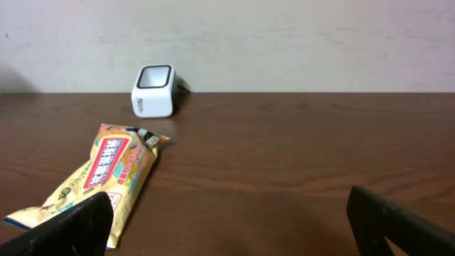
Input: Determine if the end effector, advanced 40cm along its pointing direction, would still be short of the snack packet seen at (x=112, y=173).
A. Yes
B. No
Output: B.
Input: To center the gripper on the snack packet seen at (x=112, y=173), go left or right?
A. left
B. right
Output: A.
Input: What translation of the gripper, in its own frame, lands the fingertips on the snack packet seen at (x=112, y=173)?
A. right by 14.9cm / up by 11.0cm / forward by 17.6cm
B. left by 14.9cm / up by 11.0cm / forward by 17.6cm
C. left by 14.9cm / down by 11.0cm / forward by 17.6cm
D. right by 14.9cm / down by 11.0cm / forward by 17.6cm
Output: C.
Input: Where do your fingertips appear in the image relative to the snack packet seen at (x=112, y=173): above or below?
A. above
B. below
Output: B.
